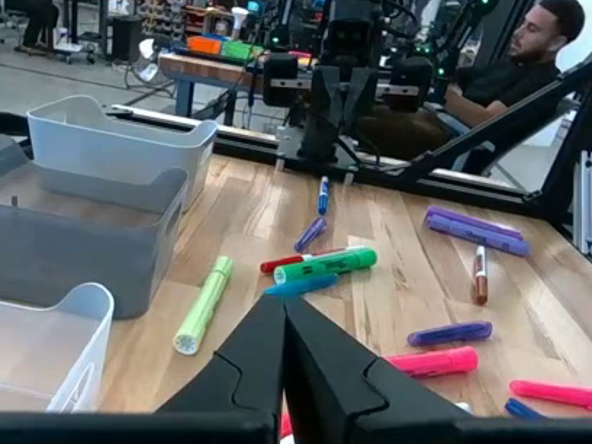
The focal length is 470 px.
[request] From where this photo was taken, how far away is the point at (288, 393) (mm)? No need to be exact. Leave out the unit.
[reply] 90
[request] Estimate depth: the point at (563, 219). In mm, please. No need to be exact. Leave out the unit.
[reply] 744
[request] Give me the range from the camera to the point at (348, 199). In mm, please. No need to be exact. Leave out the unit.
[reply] 664
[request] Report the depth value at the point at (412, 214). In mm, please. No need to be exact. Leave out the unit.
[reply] 660
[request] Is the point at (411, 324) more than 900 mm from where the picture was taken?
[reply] No
